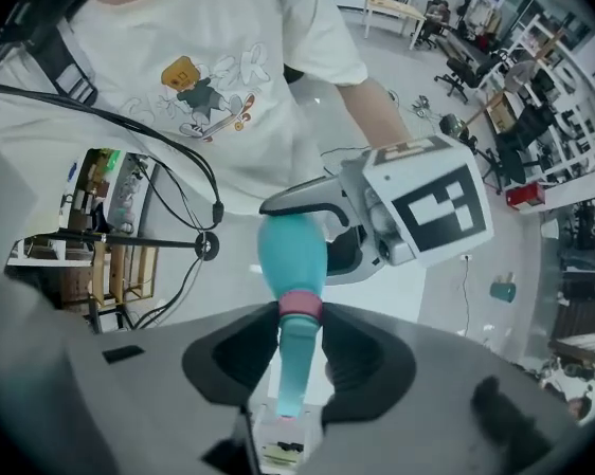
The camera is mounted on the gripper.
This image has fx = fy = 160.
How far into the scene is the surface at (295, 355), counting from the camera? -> 0.103 meters
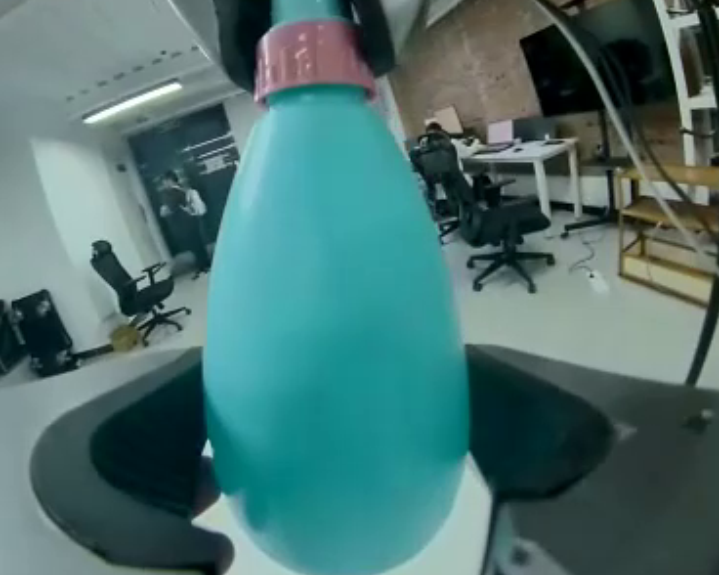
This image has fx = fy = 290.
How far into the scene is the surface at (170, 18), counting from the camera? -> 1.738 meters
